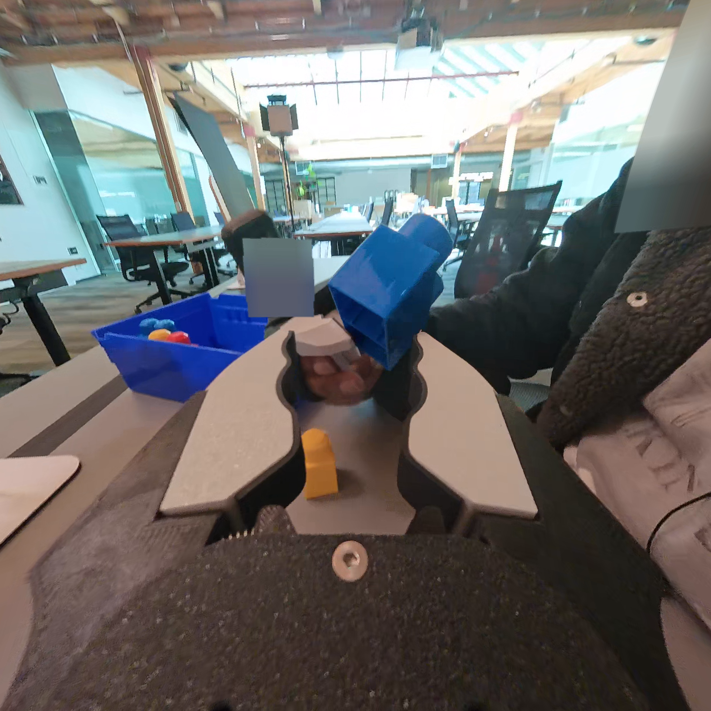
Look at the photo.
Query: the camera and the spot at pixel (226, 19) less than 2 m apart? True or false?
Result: False
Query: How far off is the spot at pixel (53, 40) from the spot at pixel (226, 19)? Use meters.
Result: 2.27 m
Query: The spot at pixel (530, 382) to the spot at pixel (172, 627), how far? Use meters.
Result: 0.55 m
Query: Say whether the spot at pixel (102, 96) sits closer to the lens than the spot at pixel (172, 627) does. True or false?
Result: False
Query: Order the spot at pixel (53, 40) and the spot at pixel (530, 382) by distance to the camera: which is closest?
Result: The spot at pixel (530, 382)
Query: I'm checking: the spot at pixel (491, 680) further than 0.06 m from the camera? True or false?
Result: False
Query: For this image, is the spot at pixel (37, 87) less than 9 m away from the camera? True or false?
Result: True
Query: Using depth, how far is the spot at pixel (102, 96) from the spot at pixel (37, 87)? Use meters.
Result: 0.86 m
